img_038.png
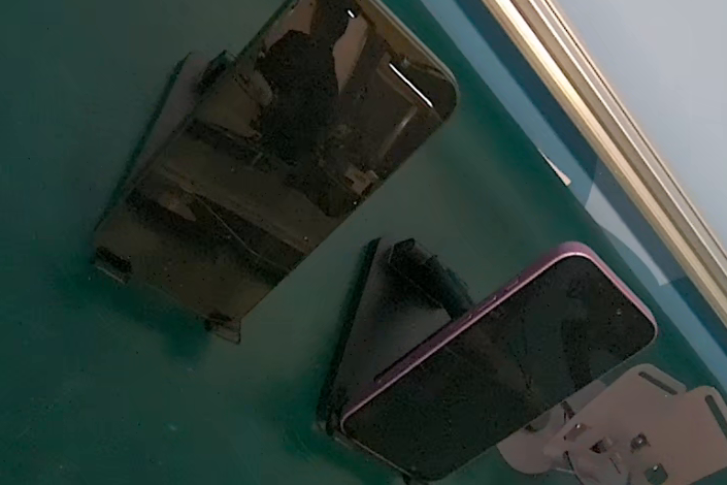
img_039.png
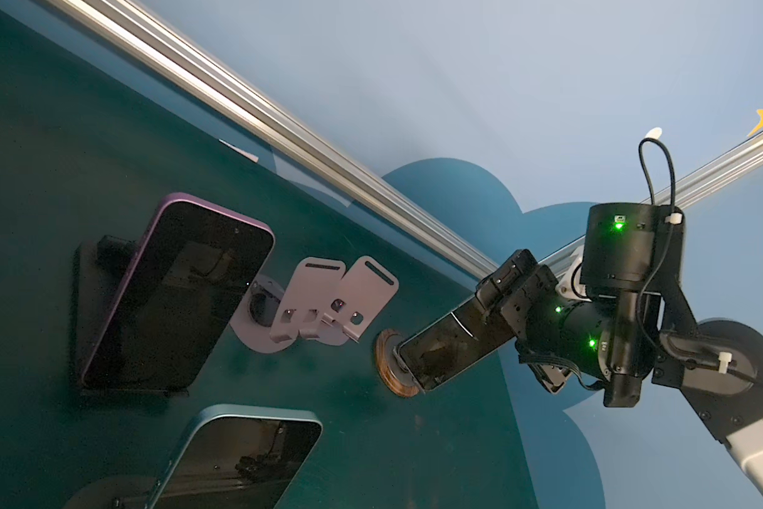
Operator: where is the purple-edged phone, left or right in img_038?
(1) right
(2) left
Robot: (1) right
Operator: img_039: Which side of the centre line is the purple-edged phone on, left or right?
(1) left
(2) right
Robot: (1) left
